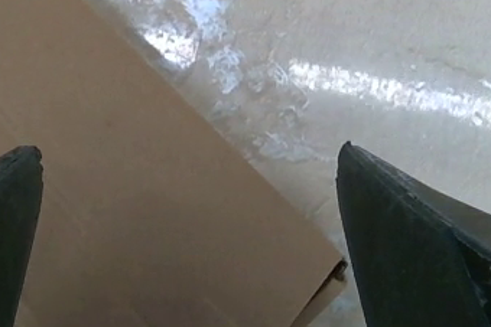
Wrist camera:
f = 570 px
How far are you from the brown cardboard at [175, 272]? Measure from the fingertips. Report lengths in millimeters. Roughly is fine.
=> 49
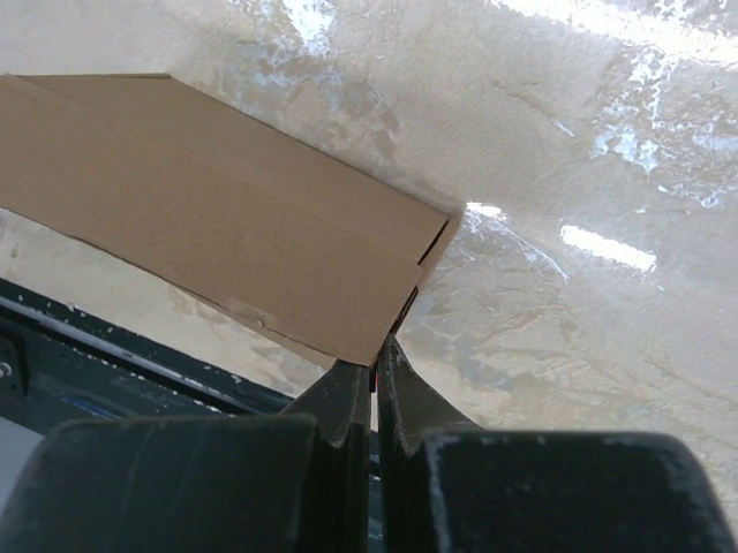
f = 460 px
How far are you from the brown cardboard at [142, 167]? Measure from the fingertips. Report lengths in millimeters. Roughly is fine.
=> 100
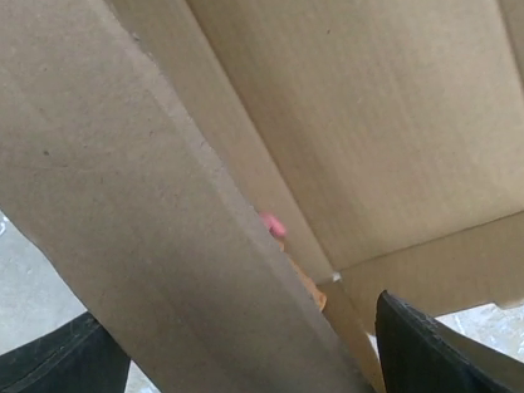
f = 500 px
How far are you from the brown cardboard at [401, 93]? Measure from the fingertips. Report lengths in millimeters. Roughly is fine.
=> 91
